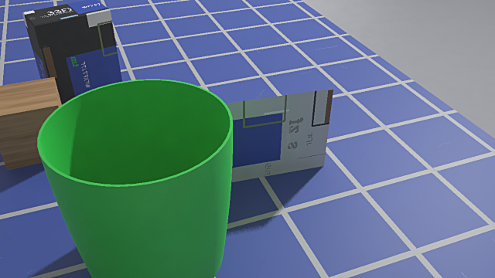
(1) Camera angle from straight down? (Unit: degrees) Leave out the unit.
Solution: 55
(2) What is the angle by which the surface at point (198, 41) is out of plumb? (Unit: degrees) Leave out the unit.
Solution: 90
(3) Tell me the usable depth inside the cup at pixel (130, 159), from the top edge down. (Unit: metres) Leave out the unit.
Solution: 0.084
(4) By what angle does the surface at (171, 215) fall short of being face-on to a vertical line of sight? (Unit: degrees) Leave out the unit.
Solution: 88
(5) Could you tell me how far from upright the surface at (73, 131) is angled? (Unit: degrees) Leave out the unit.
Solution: 2
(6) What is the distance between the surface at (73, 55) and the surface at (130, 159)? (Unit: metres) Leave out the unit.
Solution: 0.146
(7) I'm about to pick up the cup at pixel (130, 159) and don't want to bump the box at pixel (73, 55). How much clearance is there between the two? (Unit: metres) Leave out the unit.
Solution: 0.141
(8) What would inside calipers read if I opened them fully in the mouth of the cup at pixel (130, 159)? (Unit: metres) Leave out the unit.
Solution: 0.084
